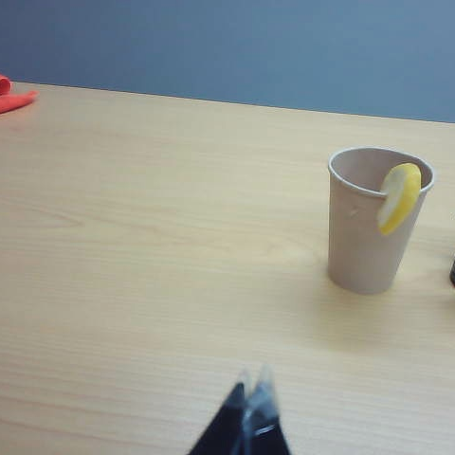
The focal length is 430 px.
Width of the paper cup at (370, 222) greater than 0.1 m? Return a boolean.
False
